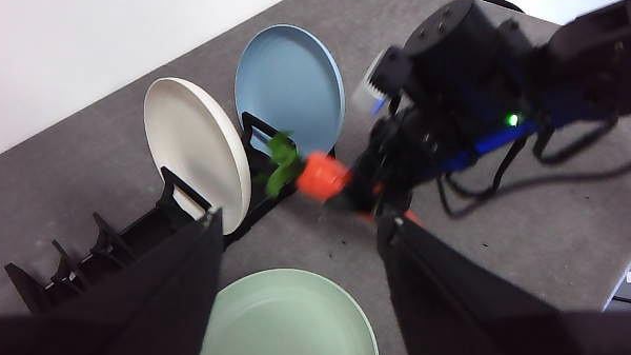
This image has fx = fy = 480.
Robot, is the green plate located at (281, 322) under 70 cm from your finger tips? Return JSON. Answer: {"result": true}
